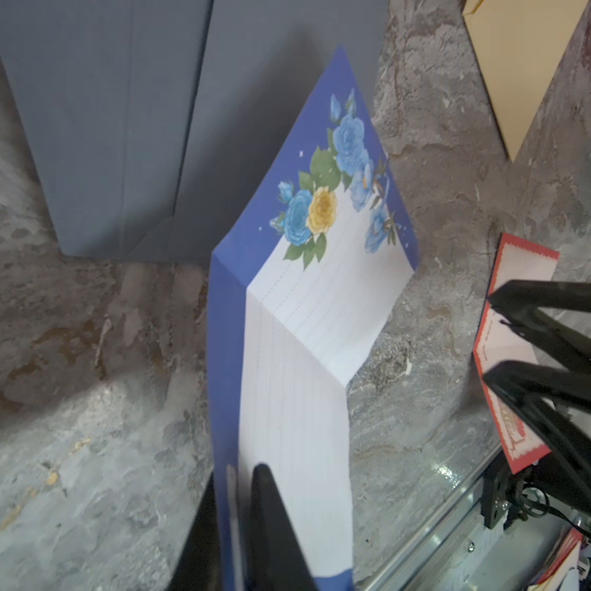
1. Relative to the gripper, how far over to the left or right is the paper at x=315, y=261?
right by 2.8 cm
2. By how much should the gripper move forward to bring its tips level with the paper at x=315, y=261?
approx. 7.0 cm
